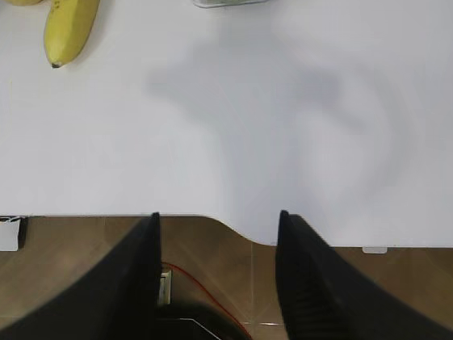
How far are you from the banana near [73, 21]? Measure from the fingertips.
(a) 9.5 cm
(b) 5.3 cm
(c) 17.0 cm
(d) 30.6 cm

(d)

